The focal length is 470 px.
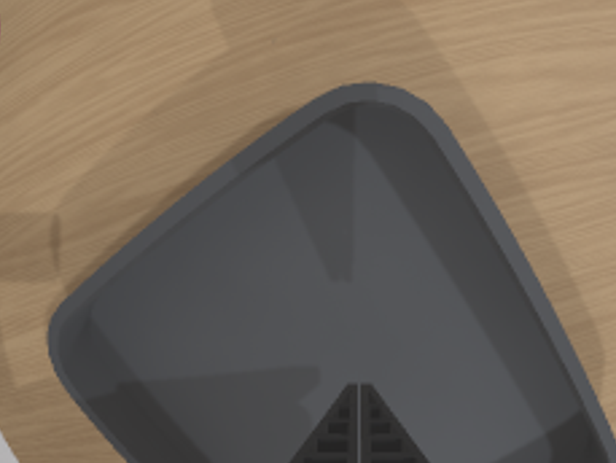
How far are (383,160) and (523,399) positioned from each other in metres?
0.12

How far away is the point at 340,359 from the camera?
0.19 metres

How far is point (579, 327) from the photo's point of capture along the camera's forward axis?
178mm

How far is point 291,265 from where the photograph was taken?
188mm

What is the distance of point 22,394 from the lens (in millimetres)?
231

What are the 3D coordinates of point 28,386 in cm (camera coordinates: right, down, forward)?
(-16.3, 8.5, 22.9)

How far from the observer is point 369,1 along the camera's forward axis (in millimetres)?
166

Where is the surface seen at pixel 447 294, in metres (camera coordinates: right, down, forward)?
(0.056, 0.025, 0.181)

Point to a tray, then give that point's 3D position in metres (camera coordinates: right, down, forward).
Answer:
[329,310], at (0.009, 0.032, 0.190)

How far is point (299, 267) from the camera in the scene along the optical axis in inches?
7.38

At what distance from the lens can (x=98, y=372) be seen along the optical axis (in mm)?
204

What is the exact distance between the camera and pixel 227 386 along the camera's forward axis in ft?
0.67
